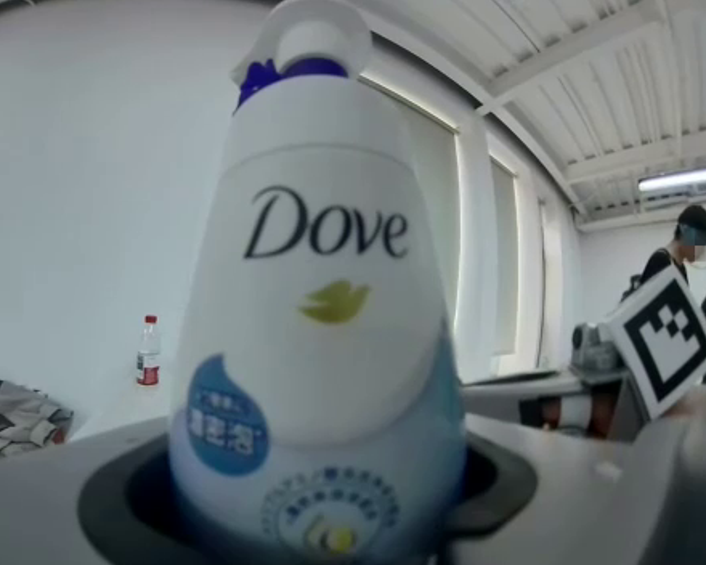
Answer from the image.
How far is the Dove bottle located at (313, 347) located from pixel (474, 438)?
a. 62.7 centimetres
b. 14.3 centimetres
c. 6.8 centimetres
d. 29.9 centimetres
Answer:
c.
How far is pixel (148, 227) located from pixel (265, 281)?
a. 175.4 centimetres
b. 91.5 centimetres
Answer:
b.
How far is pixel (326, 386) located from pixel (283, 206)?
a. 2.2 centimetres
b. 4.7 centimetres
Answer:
b.
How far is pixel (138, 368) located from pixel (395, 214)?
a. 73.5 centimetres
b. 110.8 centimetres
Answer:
a.
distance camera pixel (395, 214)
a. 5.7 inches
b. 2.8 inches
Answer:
b.
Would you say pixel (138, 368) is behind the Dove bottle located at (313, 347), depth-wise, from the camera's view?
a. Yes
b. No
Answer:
a.
